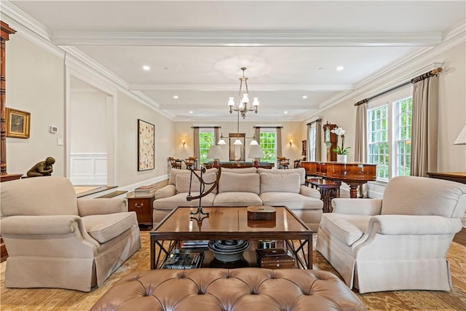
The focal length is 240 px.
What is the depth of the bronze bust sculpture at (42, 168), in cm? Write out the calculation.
Endpoints: (26, 173), (52, 171)
True size ≈ 33.9 cm
Size in the image = √((52 − 26)² + (173 − 171)²) = 26 px
Depth = focal length × true size / size in the image = 240 × 33.9 / 26 = 312.9 cm
